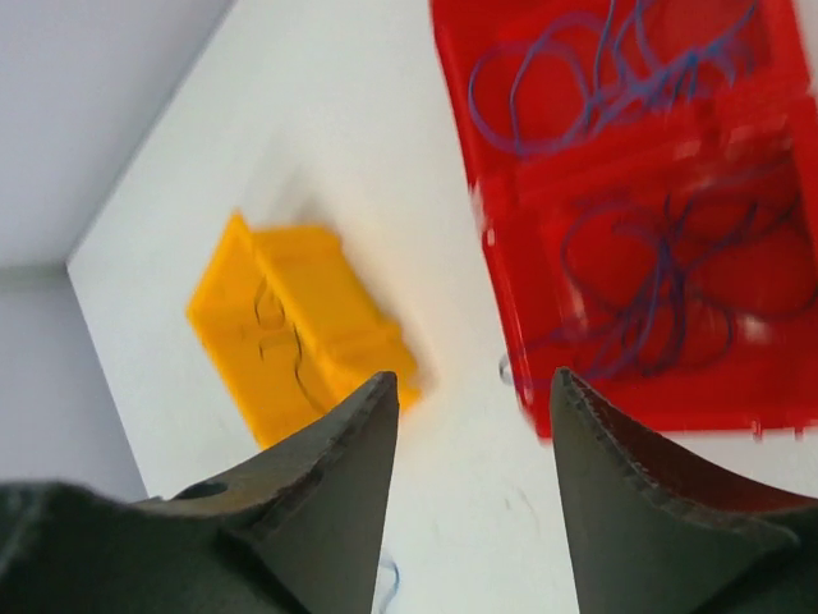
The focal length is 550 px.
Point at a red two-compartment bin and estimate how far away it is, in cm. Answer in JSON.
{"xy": [642, 137], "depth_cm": 22.2}
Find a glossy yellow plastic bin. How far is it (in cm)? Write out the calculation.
Pixel: (272, 351)
Opposite edges: (217, 368), (362, 287)
Size in the image = sqrt((362 - 217)^2 + (368 - 287)^2) = 166 px
Actual size ≈ 13.2 cm
Distance from the camera = focal length * actual size / size in the image = 550 * 13.2 / 166 = 43.7 cm
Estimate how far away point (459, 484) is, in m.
0.41
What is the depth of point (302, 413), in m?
0.44
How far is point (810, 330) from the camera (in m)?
0.26
